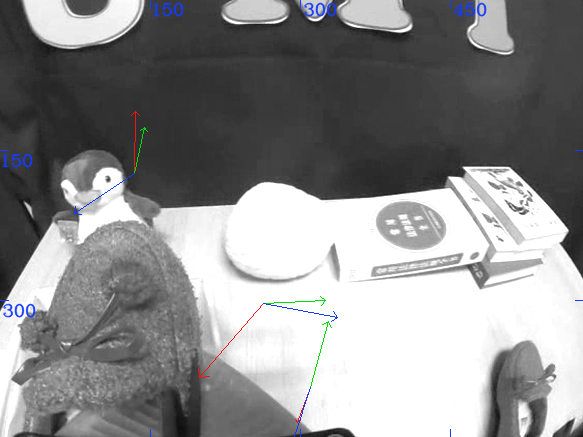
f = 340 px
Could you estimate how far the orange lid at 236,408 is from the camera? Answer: about 3.7 inches
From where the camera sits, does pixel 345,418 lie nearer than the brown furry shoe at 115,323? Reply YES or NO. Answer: NO
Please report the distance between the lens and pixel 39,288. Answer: about 17.5 inches
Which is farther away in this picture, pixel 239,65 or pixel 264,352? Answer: pixel 239,65
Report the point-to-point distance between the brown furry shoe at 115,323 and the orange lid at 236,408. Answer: about 2.3 inches
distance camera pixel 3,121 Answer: about 23.8 inches
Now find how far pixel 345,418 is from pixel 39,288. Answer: about 20.5 inches
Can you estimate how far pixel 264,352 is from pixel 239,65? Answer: about 22.3 inches
